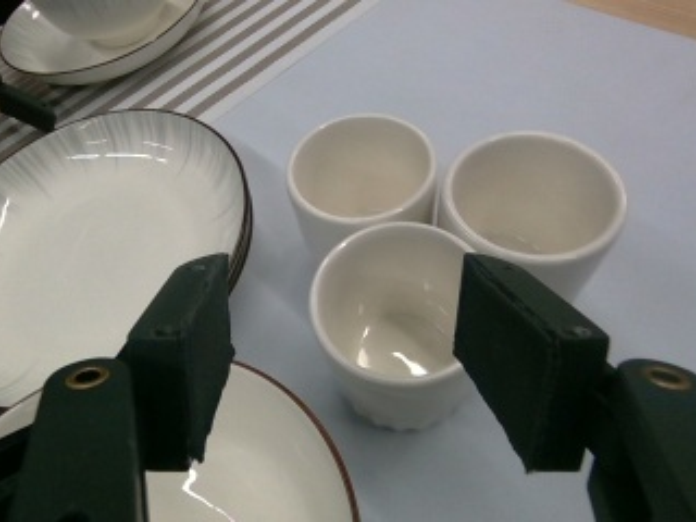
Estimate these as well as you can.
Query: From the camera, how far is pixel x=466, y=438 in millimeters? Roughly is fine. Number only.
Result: 200
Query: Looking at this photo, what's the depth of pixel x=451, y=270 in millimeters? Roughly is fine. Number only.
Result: 179
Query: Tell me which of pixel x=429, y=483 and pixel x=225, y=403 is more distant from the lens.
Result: pixel x=429, y=483
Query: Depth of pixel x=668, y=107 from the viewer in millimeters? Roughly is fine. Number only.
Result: 287
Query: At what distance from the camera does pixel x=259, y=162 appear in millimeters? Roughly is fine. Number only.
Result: 298
